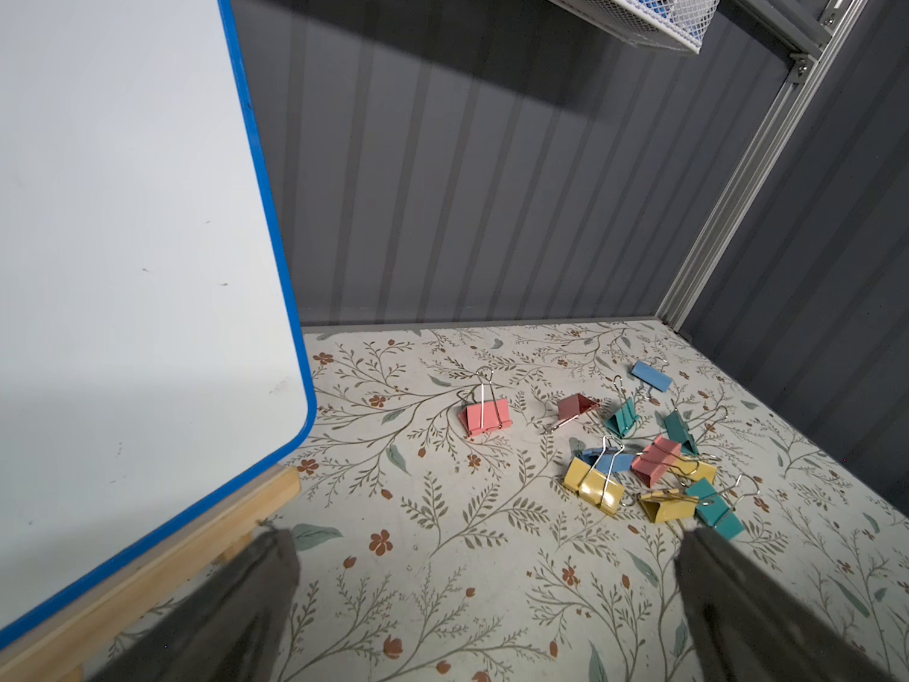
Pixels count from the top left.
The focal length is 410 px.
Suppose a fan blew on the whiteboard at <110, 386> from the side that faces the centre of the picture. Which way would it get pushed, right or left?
Left.
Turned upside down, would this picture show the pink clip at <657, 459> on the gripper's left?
Yes.
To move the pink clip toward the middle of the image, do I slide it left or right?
Left.
